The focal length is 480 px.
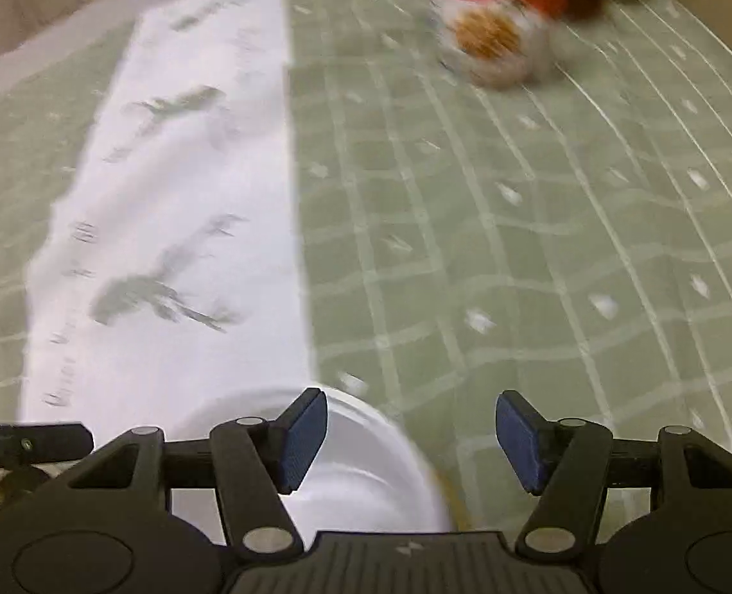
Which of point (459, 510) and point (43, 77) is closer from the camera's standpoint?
point (459, 510)

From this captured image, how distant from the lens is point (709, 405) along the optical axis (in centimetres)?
23.9

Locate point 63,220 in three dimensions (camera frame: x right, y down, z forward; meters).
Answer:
(-0.324, -0.078, 0.436)

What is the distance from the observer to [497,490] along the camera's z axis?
0.243 m

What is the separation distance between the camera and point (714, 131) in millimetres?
346

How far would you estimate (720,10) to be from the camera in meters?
0.386

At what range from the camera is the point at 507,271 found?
300 millimetres

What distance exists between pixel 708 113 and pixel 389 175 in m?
0.326

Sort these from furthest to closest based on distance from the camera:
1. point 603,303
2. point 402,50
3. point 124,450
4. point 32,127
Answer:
point 32,127
point 402,50
point 603,303
point 124,450

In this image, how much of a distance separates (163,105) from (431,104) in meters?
0.345

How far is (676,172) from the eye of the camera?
1.091ft

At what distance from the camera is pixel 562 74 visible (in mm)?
418

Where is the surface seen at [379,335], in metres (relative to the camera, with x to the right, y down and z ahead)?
(0.009, 0.026, 0.317)

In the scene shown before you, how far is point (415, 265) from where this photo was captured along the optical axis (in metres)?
0.338

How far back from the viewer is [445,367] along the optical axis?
29.4 cm

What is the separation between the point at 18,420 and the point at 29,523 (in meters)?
0.417

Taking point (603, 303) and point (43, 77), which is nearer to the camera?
point (603, 303)

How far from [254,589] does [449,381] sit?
0.250 m

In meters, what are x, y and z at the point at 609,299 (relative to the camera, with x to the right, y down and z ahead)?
(0.157, 0.002, 0.284)

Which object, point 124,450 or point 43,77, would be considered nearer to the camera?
point 124,450

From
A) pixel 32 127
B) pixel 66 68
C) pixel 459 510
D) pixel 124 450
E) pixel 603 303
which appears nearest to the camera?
pixel 124 450

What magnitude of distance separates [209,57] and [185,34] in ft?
0.423

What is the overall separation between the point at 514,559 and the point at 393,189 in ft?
1.145
